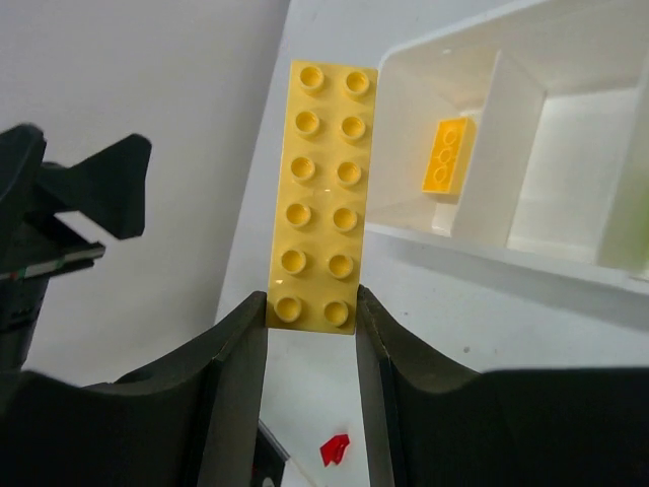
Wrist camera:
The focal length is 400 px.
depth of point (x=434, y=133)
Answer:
Somewhere near 34.3 cm.
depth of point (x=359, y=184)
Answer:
Somewhere near 13.0 cm.
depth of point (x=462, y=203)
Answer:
Somewhere near 25.9 cm.
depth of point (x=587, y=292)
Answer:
Somewhere near 24.9 cm.
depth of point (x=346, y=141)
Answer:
Somewhere near 13.0 cm.
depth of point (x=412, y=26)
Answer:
Somewhere near 43.6 cm.
